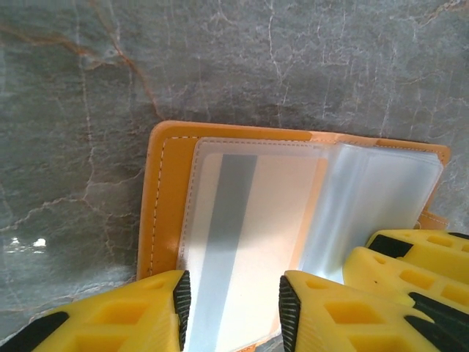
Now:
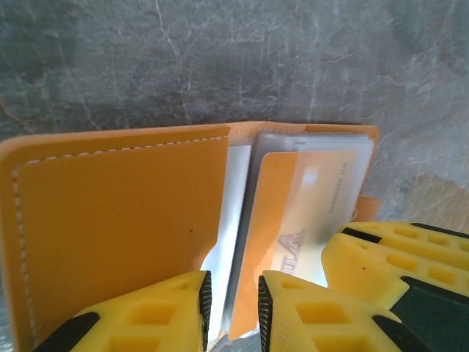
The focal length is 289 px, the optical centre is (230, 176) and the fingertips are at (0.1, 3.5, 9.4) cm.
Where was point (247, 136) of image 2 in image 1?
[325, 144]
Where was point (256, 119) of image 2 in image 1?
[335, 131]
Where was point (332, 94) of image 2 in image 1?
[404, 113]
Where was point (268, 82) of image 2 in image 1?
[348, 99]
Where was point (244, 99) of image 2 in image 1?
[326, 113]
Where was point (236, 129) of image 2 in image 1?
[317, 137]
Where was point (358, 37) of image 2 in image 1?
[434, 61]
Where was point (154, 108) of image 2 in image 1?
[256, 116]
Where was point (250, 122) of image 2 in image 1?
[330, 133]
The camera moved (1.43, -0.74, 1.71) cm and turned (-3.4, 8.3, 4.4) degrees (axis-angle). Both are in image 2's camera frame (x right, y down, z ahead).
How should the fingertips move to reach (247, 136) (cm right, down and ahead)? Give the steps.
Match in image 1: (325, 144)
Lens distortion: small
Corrected for the turn = (325, 144) rotated by (3.4, -8.3, -4.4) degrees = (278, 122)
Shift in x = 278 - 247 = 31 px
Pixels from centre = 278 - 230 = 48 px
Depth = (focal length * move right - pixels from centre * move ahead) / shift = (289 * 1.43 - 48 * 1.71) / 31 = (413.27 - 82.08) / 31 = 331.19 / 31 = 10.7 cm
Right of the camera = (x - centre x) * depth / focal length = (247 - 230) * 10.7 / 289 = 0.6 cm
Down from the camera = (y - centre y) * depth / focal length = (136 - 176) * 10.7 / 289 = -1.5 cm
From the fingertips = (right, down, depth) - fingertips = (0.6, -1.5, 10.7) - (0.1, 3.5, 9.4) = (0.5, -5.0, 1.3) cm
Between the fingers? no
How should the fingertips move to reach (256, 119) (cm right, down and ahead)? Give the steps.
Match in image 1: (335, 131)
Lens distortion: small
Corrected for the turn = (335, 131) rotated by (3.4, -8.3, -4.4) degrees = (286, 109)
Shift in x = 286 - 256 = 30 px
Pixels from centre = 286 - 230 = 56 px
Depth = (focal length * move right - pixels from centre * move ahead) / shift = (289 * 1.43 - 56 * 1.71) / 30 = (413.27 - 95.76) / 30 = 317.51 / 30 = 10.6 cm
Right of the camera = (x - centre x) * depth / focal length = (256 - 230) * 10.6 / 289 = 1.0 cm
Down from the camera = (y - centre y) * depth / focal length = (119 - 176) * 10.6 / 289 = -2.1 cm
From the fingertips = (right, down, depth) - fingertips = (1.0, -2.1, 10.6) - (0.1, 3.5, 9.4) = (0.9, -5.6, 1.2) cm
Between the fingers? no
